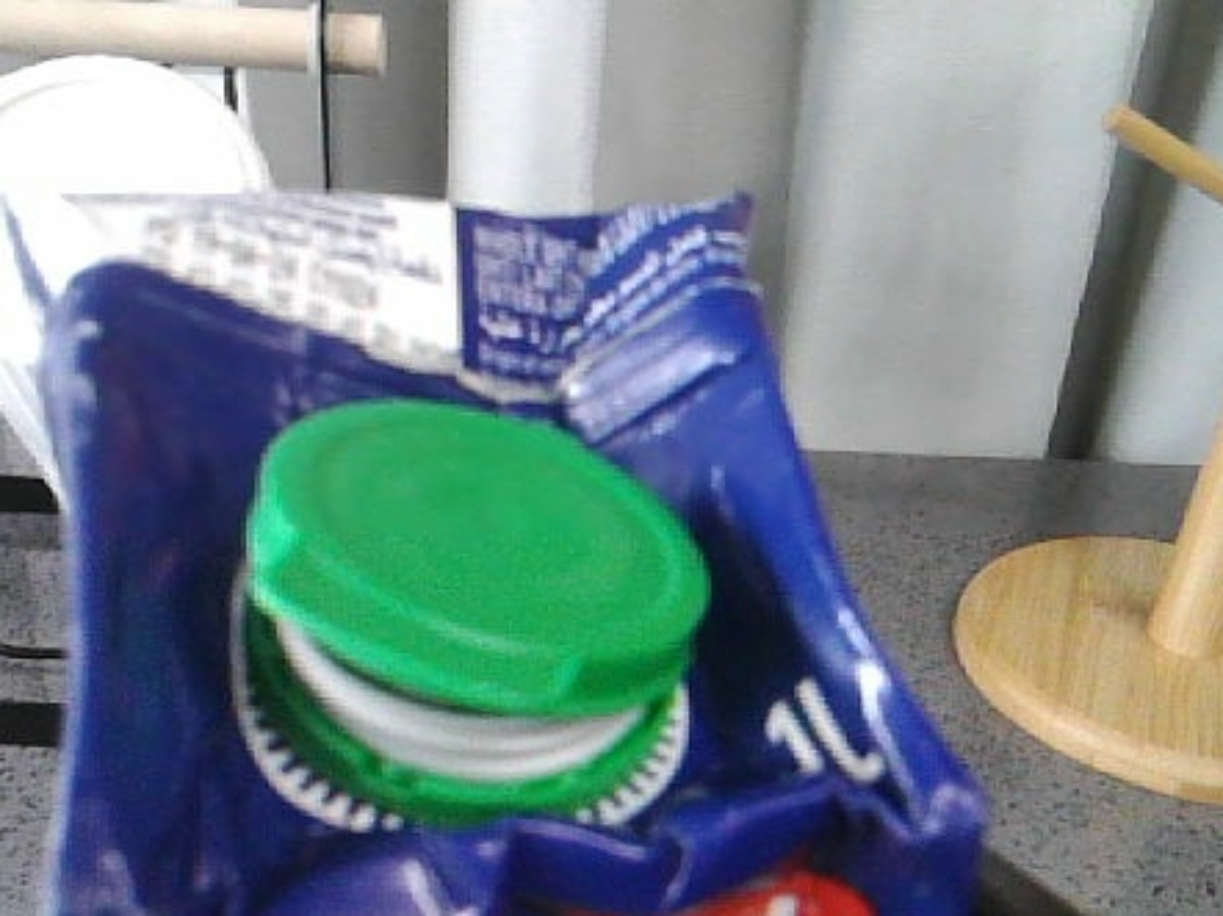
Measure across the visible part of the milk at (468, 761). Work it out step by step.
Physical size ≈ 5.1 cm
Endpoints: (65, 761), (953, 761)
Apparent size = 953 - 65 = 888 px
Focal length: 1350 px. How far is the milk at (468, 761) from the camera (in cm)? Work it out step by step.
Depth = focal length · physical size / apparent size = 1350 · 5.1 / 888 = 7.8 cm
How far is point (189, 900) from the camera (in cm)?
7.1
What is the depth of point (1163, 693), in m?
0.405
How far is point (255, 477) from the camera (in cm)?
9.2
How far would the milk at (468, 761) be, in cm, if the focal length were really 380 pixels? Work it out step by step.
Depth = focal length · physical size / apparent size = 380 · 5.1 / 888 = 2.2 cm
